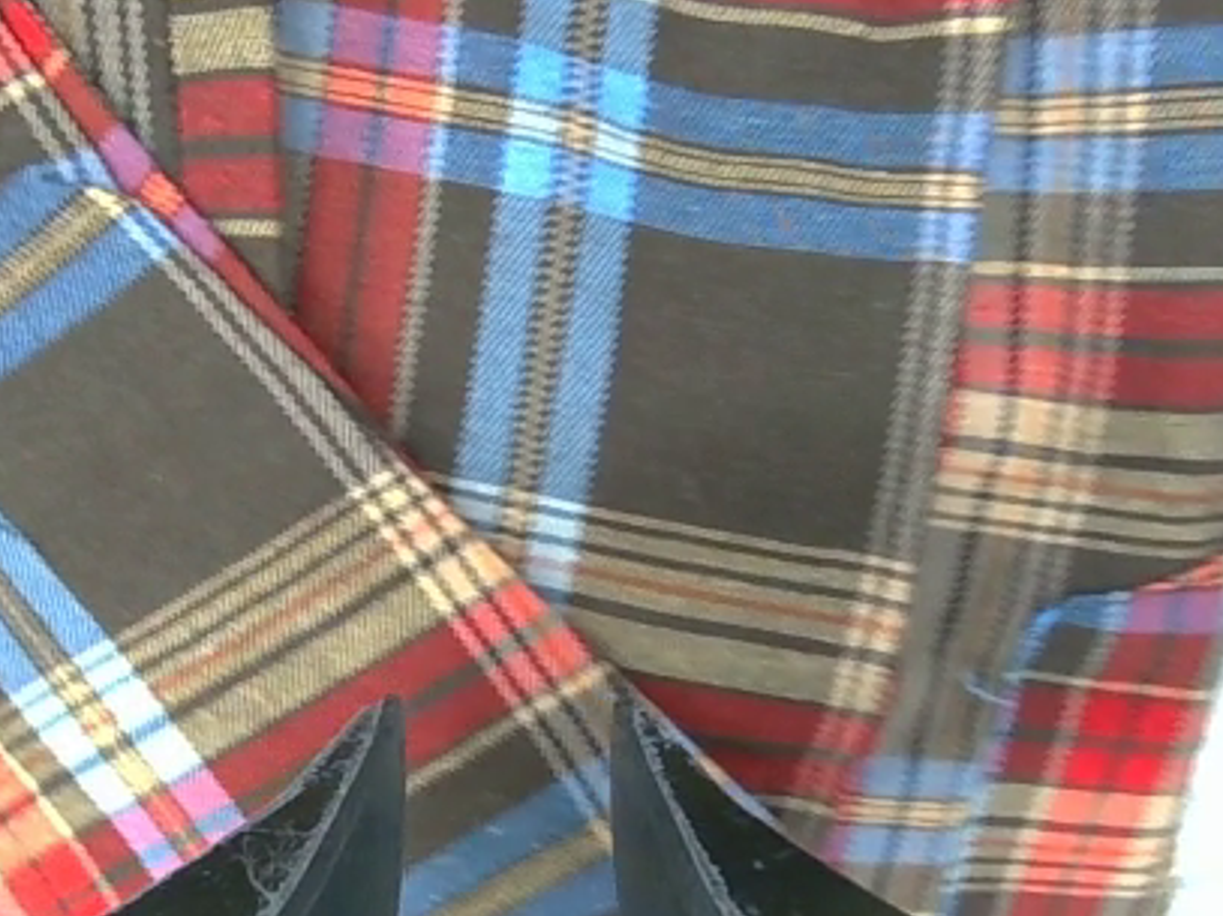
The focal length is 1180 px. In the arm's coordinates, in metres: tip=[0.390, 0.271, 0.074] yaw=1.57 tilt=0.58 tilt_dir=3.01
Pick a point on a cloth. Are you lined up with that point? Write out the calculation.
Cloth: at (722, 280)
Going straight down, the gripper lands at: (490, 668)
Error right in the picture ≈ 0.035 m
Error up in the picture ≈ 0.055 m
Picture right, in the arm's axes = (cos(yaw), sin(yaw)) = (cos(1.57), sin(1.57)) = (0.001, 1.000)
Picture up, in the arm's axes = (-sin(yaw), cos(yaw)) = (-1.000, 0.001)
Move = error right × picture right + error up × picture up = 0.035 × (0.001, 1.000) + 0.055 × (-1.000, 0.001) = (-0.055, 0.035) m
New position = tip + move = (0.390, 0.271) + (-0.055, 0.035) = (0.335, 0.306) m
Distance to move = √((-0.055)² + 0.035²) = 0.065 m
Lined up (within 0.02 m)? 0.065 ≥ 0.02, so no
